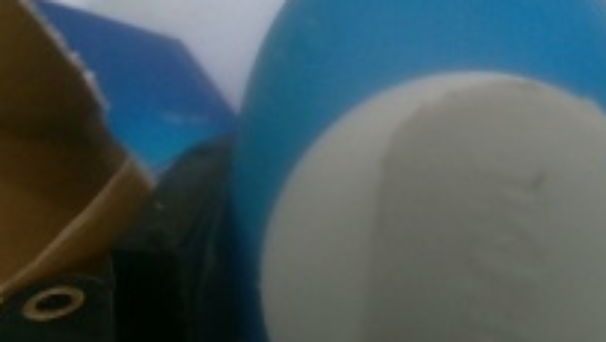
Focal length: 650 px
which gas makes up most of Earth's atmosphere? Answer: Nitrogen
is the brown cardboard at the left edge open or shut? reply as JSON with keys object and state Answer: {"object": "brown cardboard", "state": "open"}
Depth of the point at column 447, row 248 from the viewer? Roughly is fine. Tell me briefly. Answer: About 6 cm from the camera.
Could you tell me how far apart the point at column 447, row 248 and the open box at column 31, row 144 really are? Roughly is fine. Tell me briefly. Answer: I'd say 39 cm.
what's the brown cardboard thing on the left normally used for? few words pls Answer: Packing or storing things
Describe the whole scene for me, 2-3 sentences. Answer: A blurry close-up shows a large rounded blue object with a pale, round-topped area on its front, filling the right side. To its left are some dark items, one with a brass-coloured ring, and a piece of brown cardboard. Behind them is a flat blue item against a pale wall.
Which is nearest the camera out of the spot at pixel column 167, row 278 and the open box at column 31, row 144? Tell me briefly. Answer: That would be the spot at pixel column 167, row 278.
For this image, is the spot at pixel column 16, row 135 less than 16 cm away from the camera? Reply YES or NO. Answer: NO.
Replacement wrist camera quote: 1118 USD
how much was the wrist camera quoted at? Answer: 1118 USD
